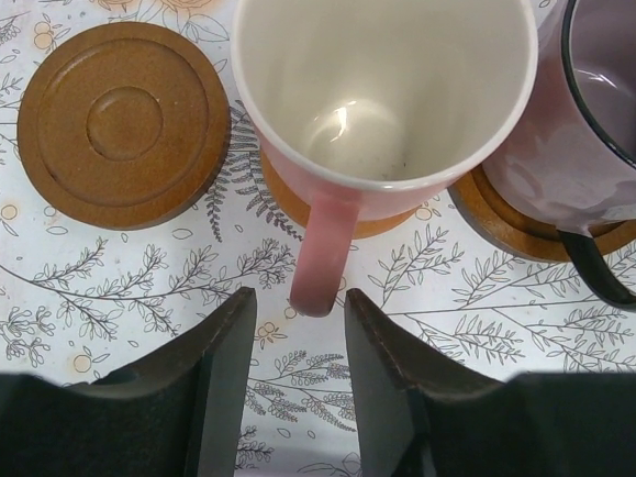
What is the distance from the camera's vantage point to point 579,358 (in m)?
0.207

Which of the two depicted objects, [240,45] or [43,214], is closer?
[240,45]

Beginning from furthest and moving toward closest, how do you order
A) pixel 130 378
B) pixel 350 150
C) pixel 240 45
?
pixel 350 150
pixel 240 45
pixel 130 378

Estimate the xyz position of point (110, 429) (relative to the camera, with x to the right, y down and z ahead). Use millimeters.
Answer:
(-23, 21, 46)

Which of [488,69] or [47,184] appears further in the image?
[47,184]

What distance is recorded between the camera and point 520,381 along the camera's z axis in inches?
1.43

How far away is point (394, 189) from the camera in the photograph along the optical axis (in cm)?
10.6

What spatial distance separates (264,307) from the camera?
21.2cm

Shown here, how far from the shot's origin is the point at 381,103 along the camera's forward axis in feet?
0.652

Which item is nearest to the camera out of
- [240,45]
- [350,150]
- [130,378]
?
[130,378]

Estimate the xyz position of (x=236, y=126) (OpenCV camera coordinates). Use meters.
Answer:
(-0.043, -0.058, 0.224)

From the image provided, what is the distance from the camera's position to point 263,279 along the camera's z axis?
0.701 feet

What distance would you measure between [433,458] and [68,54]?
9.89 inches

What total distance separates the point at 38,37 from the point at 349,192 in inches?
8.88

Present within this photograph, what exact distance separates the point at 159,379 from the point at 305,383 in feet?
0.469

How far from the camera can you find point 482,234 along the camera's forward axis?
0.212 metres

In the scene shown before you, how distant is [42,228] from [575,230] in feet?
0.848

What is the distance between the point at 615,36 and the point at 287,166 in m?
0.163

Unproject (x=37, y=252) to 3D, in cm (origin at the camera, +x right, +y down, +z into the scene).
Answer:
(-14.6, 0.7, 21.7)

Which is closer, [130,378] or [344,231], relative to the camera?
[130,378]

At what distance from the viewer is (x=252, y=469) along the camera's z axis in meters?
0.202

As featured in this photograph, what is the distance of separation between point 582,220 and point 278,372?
15.1cm

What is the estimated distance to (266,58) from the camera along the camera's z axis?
13.1cm
